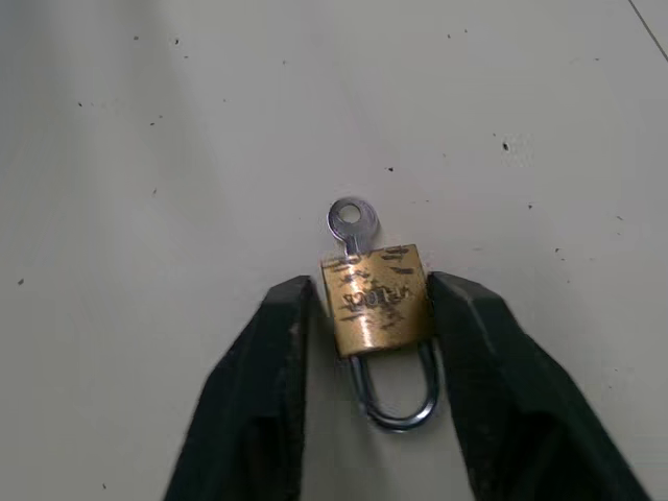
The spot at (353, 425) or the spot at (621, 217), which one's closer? the spot at (353, 425)
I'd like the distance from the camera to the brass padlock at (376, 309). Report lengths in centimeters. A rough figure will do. about 10 cm
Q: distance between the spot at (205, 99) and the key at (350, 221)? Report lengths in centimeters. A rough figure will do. about 6 cm
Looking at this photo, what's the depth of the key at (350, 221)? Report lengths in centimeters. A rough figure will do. about 11 cm
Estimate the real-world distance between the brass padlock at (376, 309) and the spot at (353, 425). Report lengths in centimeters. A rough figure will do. about 3 cm
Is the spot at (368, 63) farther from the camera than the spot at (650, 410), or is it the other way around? the spot at (368, 63)
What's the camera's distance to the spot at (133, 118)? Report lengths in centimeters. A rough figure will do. about 12 cm
